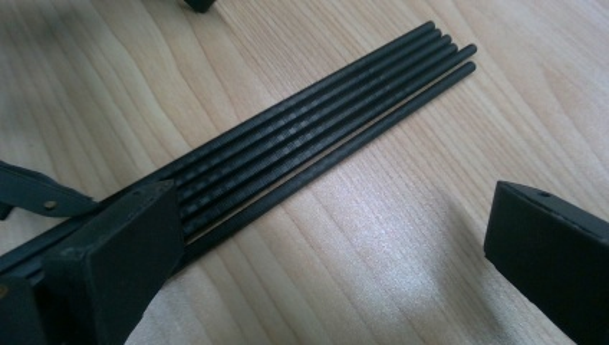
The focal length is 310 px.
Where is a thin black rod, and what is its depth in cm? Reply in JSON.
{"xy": [259, 207], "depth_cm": 10.3}
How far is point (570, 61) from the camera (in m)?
0.124
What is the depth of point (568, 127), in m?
0.114
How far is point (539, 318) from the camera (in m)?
0.092
